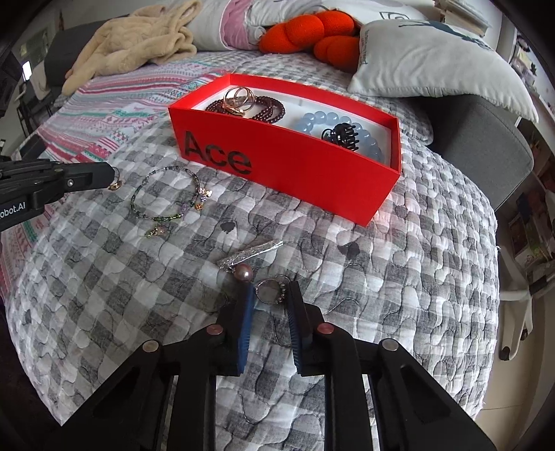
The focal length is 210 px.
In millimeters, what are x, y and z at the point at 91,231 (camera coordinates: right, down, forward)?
(-154, -2, 134)

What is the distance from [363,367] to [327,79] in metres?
0.519

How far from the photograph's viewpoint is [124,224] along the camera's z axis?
142 millimetres

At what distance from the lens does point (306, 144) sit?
121mm

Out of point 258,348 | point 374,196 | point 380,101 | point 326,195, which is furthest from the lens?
point 380,101

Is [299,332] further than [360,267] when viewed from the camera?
No

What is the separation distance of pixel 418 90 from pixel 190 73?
0.562m

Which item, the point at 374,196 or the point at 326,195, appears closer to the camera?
the point at 374,196

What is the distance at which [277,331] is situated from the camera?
4.44 inches

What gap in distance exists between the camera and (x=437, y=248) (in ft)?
0.484

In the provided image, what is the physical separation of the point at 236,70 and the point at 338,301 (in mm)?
501

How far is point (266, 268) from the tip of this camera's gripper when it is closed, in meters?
0.016

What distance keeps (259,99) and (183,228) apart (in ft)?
0.469

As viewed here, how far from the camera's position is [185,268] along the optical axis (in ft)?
0.424

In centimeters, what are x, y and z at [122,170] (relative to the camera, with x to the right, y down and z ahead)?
(-15.5, -6.7, 17.6)

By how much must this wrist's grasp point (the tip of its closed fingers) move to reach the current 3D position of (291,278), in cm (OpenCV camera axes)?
(1.2, -0.9, 0.2)

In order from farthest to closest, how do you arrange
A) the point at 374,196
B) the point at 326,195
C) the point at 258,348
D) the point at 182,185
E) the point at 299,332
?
the point at 182,185 → the point at 326,195 → the point at 374,196 → the point at 258,348 → the point at 299,332

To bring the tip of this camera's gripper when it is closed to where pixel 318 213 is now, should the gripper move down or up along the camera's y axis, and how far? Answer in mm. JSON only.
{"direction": "up", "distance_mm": 52}

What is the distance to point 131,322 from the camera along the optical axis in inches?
4.16

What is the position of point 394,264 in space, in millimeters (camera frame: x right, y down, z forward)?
(93, 22, 140)

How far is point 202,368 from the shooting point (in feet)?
0.189

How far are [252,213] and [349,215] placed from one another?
0.239ft

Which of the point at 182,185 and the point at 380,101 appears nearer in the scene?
the point at 182,185

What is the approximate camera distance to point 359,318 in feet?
0.386

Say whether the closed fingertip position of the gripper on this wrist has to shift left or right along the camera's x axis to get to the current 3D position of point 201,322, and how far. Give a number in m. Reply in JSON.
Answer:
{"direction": "left", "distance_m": 0.042}

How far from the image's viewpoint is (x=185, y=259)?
0.133 m

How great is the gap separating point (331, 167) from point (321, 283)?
7.4 centimetres
